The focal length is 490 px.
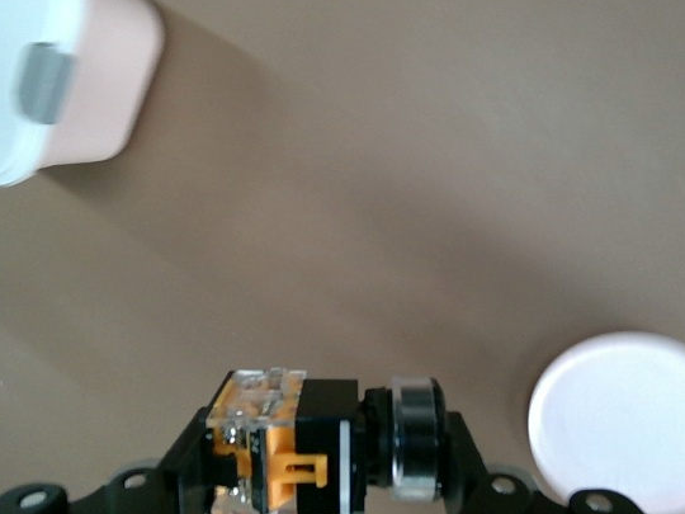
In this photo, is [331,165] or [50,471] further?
[50,471]

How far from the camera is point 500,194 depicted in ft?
1.549

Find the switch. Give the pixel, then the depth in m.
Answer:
(320, 444), 0.127 m

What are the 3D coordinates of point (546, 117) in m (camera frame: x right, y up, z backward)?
(0.191, 0.131, -0.448)

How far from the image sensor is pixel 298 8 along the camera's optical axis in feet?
1.660

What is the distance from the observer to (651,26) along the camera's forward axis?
1.341 ft

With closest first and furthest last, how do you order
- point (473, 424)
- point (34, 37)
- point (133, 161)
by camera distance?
point (34, 37), point (473, 424), point (133, 161)

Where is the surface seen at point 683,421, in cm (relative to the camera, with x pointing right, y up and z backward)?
(32.6, -15.8, -45.0)

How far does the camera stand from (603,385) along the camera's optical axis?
18.41 inches

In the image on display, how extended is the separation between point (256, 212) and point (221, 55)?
176mm

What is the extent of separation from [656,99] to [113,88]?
52.5 centimetres

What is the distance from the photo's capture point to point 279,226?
21.80 inches

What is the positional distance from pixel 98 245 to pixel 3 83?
0.231 meters

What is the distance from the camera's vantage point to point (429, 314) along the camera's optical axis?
1.690ft

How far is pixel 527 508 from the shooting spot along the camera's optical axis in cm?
10.4

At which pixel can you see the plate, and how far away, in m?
(636,427), 0.465 m

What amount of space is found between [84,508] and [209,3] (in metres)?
0.546

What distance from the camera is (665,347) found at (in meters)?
0.445

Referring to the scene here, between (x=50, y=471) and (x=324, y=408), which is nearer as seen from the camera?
(x=324, y=408)
